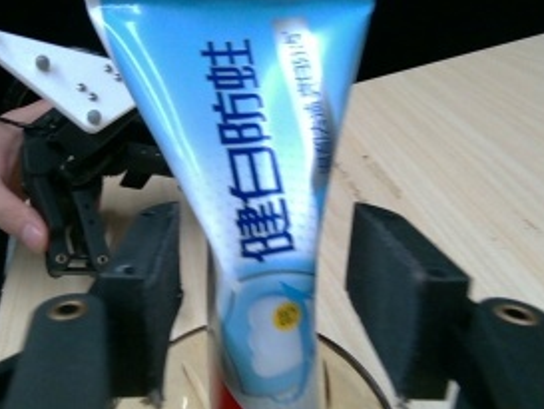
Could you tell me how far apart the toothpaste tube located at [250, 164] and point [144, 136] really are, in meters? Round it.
Approx. 0.21 meters

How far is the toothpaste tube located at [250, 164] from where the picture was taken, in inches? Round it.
Approx. 3 inches

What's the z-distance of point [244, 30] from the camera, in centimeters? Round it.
Approx. 9 centimeters

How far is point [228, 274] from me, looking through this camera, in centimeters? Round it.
Approx. 8 centimeters

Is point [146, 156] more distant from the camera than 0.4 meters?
No

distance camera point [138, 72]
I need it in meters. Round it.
Approx. 0.08 meters

